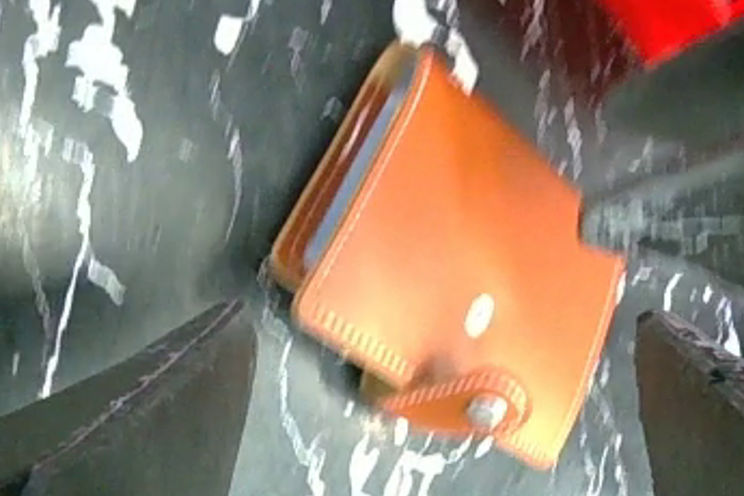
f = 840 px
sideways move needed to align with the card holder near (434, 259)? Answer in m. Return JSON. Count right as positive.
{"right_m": -0.002}
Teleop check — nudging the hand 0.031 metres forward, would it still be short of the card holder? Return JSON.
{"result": true}
